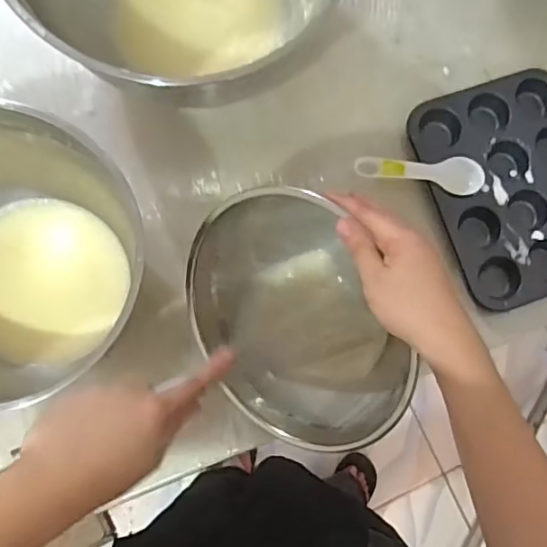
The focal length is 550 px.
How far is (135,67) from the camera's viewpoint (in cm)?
63.9

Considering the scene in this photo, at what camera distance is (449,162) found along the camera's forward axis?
613mm

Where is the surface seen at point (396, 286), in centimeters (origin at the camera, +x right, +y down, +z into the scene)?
(8.4, 1.0, 36.4)

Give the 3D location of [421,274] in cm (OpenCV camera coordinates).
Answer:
(10.1, 0.2, 36.2)

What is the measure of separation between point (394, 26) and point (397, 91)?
0.243 feet

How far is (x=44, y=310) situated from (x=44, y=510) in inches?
12.17

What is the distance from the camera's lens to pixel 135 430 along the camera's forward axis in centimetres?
35.8

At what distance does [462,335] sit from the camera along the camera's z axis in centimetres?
34.2

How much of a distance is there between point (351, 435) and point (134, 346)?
0.814 feet

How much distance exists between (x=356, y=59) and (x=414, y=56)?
0.227 feet

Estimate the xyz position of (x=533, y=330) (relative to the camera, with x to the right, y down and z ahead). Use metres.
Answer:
(0.645, 0.142, 1.280)

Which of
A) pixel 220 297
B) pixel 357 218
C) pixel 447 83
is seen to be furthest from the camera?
pixel 447 83

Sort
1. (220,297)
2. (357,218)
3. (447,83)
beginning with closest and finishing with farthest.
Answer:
(357,218), (220,297), (447,83)

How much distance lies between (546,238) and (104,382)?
498 millimetres

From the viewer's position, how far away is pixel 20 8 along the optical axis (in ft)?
1.675

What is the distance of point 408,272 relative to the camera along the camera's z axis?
364mm

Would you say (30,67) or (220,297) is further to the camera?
(30,67)

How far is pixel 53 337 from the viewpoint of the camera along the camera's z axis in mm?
592

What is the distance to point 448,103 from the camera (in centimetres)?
63.2

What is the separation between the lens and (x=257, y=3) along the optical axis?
2.176ft

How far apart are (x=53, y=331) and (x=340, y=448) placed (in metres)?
0.315

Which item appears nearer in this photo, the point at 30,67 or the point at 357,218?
the point at 357,218

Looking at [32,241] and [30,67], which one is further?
[30,67]
